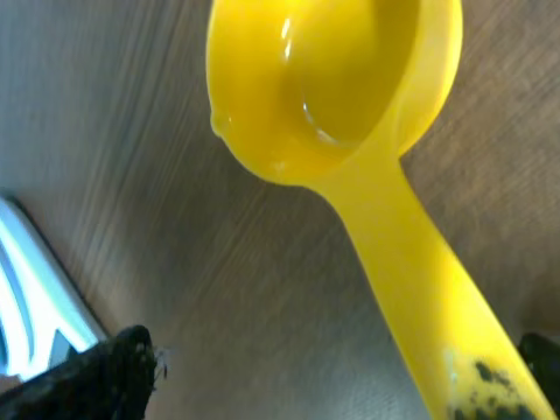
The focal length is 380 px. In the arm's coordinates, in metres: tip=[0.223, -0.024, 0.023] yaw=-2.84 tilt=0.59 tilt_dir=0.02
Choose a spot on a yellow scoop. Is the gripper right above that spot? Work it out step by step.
Yellow scoop: at (331, 70)
Where the gripper would land: (394, 294)
Offset right in the picture ≈ -0.022 m
Offset up in the picture ≈ 0.069 m
Picture right, in the arm's axes = (cos(yaw), sin(yaw)) = (cos(-2.84), sin(-2.84)) = (-0.955, -0.297)
Picture up, in the arm's axes = (-sin(yaw), cos(yaw)) = (0.297, -0.955)
Move = offset right × picture right + offset up × picture up = -0.022 × (-0.955, -0.297) + 0.069 × (0.297, -0.955) = (0.042, -0.059) m
Target = tip + move = (0.223, -0.024) + (0.042, -0.059) = (0.265, -0.083) m
Distance to move = √(0.042² + (-0.059)²) = 0.072 m
Lined up (within 0.02 m)? 0.072 ≥ 0.02, so no
